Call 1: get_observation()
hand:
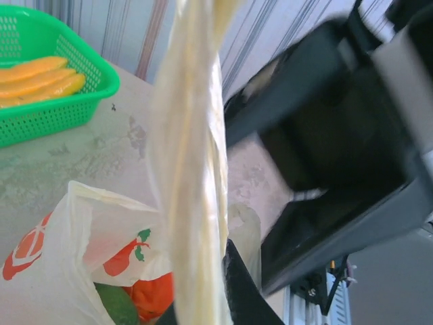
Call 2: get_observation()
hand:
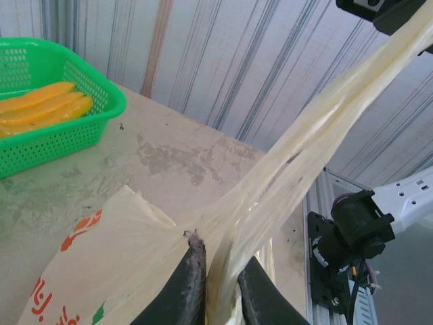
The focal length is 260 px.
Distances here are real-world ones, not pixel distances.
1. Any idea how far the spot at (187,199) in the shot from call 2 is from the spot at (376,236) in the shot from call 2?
310 millimeters.
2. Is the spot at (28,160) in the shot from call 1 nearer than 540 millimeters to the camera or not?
Yep.
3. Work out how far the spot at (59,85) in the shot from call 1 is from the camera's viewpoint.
446 millimeters.
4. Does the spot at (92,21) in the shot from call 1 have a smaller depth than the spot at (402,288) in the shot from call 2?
Nope.
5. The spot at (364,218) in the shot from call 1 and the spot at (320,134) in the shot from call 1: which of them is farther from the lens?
The spot at (320,134) in the shot from call 1.
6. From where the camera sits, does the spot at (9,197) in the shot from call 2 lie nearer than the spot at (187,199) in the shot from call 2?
Yep.
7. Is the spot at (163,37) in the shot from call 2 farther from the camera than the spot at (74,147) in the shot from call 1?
Yep.
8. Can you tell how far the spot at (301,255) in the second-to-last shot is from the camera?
95 millimeters.
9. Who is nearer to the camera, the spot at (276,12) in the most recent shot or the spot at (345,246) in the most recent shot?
The spot at (345,246) in the most recent shot.
